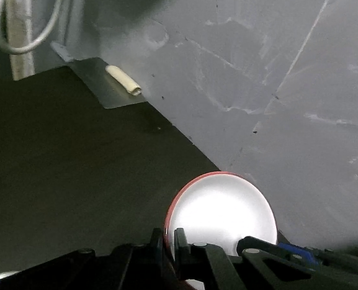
[request] depth of the dark tabletop seen at <53, 164>
(Unit: inches) A rough figure will do. Say it as you would aloud.
[reply] Eleven inches.
[request] Distance from the scratched grey wall seen at <295, 84> to the dark tabletop seen at <53, 164>, in inches? A rough figure will do. Say it as you would aloud.
[reply] Twelve inches.
[request] Is point <66, 30> out past 10 inches from the camera?
[reply] Yes.
[request] Check if point <212, 116> is closer to camera than the small beige roll seen at <124, 81>.
[reply] Yes.
[request] Which is further off, the scratched grey wall seen at <295, 84> or point <333, 39>?
[reply] The scratched grey wall seen at <295, 84>.
